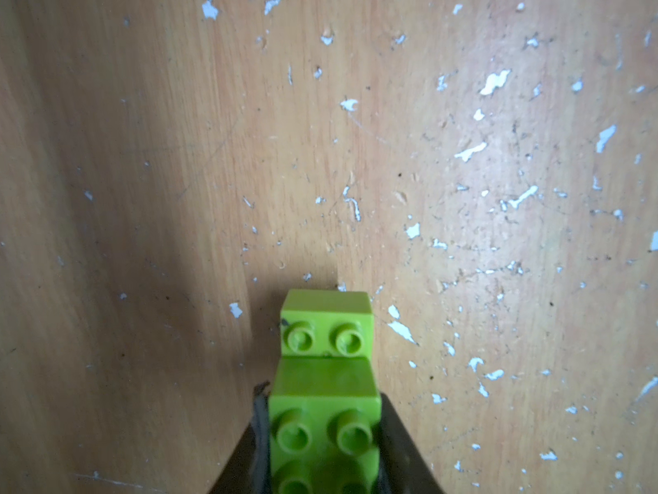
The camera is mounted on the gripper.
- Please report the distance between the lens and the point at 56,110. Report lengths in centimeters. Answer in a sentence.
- The distance from the camera to the point at 56,110 is 11.4 centimeters.
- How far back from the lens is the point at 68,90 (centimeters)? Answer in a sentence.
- The depth of the point at 68,90 is 11.3 centimeters.
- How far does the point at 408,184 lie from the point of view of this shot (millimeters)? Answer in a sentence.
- The range from the camera to the point at 408,184 is 119 millimeters.
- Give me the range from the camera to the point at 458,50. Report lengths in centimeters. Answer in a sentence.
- The camera is separated from the point at 458,50 by 10.9 centimeters.
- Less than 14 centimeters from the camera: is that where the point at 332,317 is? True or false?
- True
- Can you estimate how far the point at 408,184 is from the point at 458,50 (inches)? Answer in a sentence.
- The distance separating the point at 458,50 and the point at 408,184 is roughly 1.9 inches.
